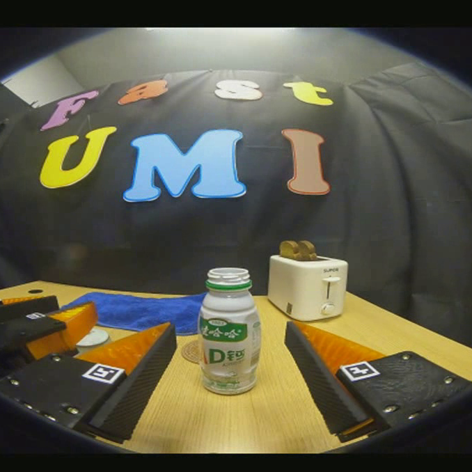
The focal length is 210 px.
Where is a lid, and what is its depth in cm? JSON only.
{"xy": [229, 278], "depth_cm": 18.4}
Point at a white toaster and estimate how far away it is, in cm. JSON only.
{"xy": [306, 283], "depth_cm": 40.6}
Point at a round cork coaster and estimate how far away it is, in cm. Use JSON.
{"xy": [191, 347], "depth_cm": 32.4}
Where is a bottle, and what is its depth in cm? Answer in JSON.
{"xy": [229, 325], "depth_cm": 17.9}
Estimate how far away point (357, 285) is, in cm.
61.5
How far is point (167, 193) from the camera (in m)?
0.597
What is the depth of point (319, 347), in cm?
10.1
